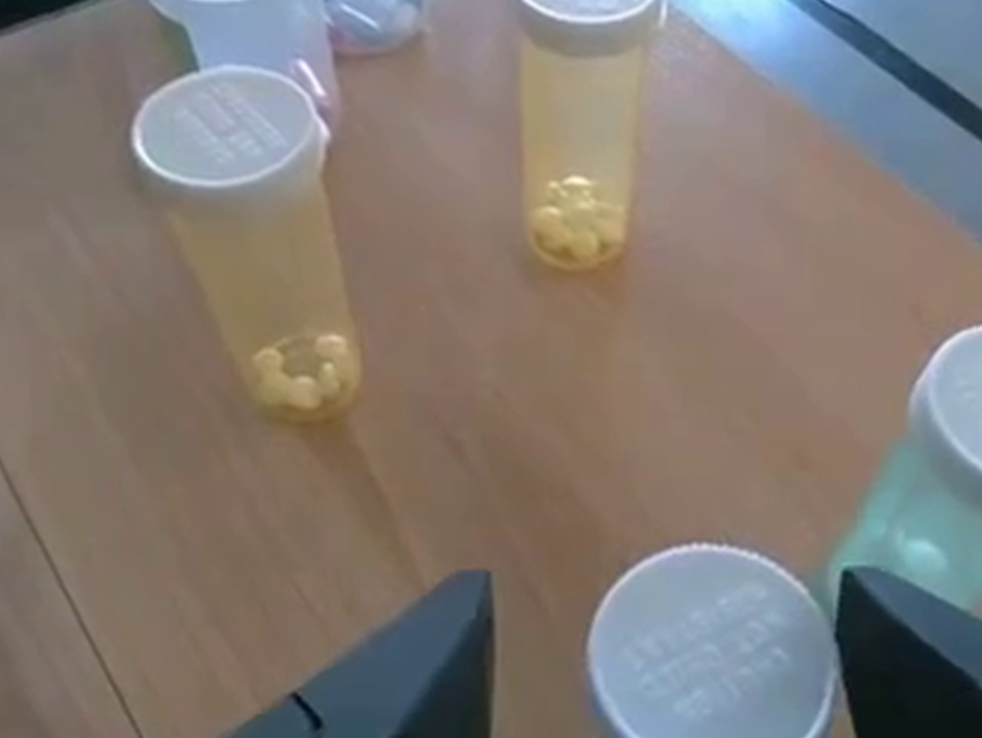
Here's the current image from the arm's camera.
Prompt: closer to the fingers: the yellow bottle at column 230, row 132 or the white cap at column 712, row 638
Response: The white cap.

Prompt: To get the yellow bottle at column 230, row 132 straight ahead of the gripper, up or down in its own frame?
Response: Up.

